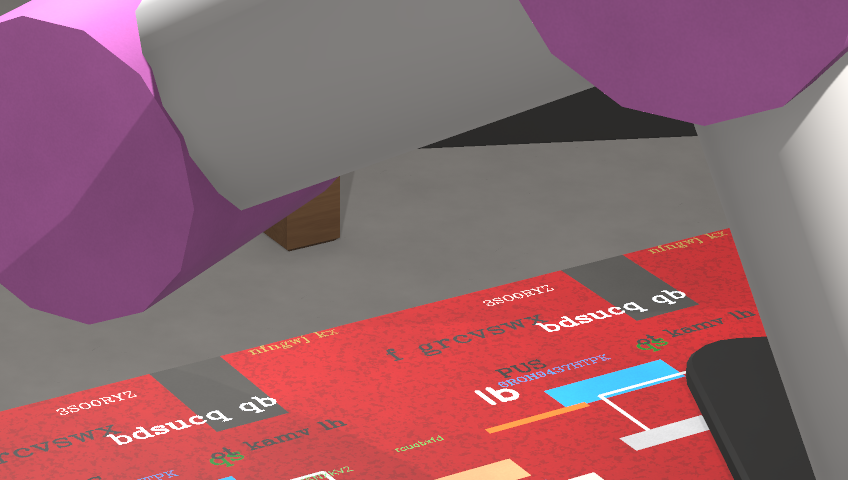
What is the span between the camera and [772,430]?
4.278 feet

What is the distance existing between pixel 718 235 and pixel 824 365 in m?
0.62

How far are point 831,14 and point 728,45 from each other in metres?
0.03

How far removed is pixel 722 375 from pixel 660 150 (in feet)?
6.26

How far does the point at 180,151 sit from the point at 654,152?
7.298 feet

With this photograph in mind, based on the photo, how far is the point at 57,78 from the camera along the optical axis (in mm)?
1052

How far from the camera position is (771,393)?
1333 mm

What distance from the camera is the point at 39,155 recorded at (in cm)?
106.7

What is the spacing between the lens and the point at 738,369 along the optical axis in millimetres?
1351

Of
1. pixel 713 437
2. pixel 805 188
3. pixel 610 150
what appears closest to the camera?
pixel 805 188

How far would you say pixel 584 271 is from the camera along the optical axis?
145.7cm

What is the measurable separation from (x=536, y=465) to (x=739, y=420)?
0.272 feet

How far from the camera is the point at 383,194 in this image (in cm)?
313.9

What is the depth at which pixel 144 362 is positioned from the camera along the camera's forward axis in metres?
2.81

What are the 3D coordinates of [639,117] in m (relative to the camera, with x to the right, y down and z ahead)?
(0.079, -0.045, 1.233)

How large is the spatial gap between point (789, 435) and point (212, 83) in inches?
14.70

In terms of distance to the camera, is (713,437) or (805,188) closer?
(805,188)

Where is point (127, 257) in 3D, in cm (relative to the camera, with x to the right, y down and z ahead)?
(-9.4, 0.6, 106.4)

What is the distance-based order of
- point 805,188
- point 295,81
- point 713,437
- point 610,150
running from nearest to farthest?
point 805,188
point 295,81
point 713,437
point 610,150

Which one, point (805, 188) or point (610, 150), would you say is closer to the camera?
point (805, 188)

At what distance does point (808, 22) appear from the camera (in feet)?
2.70

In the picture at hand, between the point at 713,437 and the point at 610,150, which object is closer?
the point at 713,437

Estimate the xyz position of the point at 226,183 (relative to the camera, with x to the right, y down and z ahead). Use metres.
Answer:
(-0.062, -0.018, 1.047)
